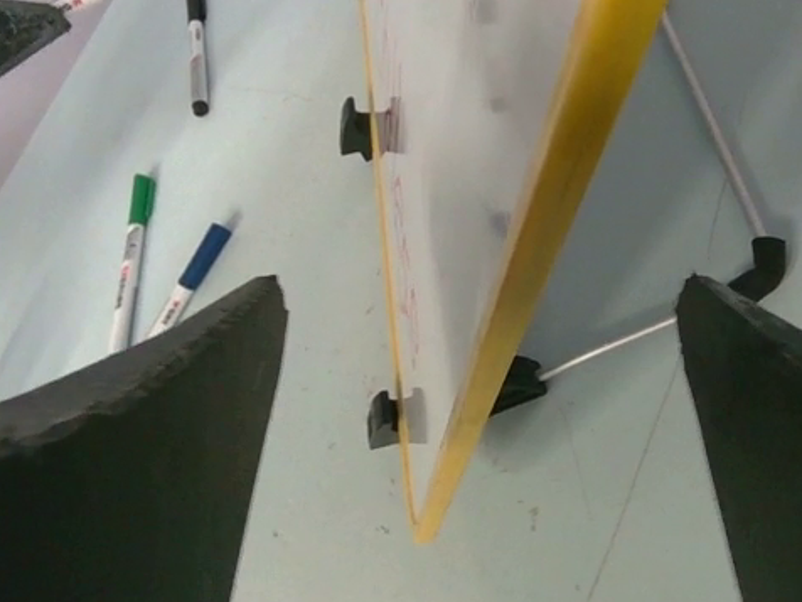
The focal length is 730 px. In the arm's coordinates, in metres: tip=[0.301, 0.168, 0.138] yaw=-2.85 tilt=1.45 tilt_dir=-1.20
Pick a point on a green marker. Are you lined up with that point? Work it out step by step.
Green marker: pixel (128, 258)
Spot straight below the gripper: (691, 422)
Error right in the picture ~ -0.351 m
Error up in the picture ~ 0.152 m
Picture right, in the arm's axes = (cos(yaw), sin(yaw)) = (cos(-2.85), sin(-2.85)) = (-0.958, -0.287)
Picture up, in the arm's axes = (-sin(yaw), cos(yaw)) = (0.287, -0.958)
Move = error right * picture right + error up * picture up = -0.351 * (-0.958, -0.287) + 0.152 * (0.287, -0.958) = (0.380, -0.045) m
Target = tip + move = (0.301, 0.168) + (0.380, -0.045) = (0.681, 0.123) m
Length of the move = sqrt(0.380**2 + (-0.045)**2) = 0.383 m
Lined up (within 0.02 m)? 0.383 >= 0.02, so no
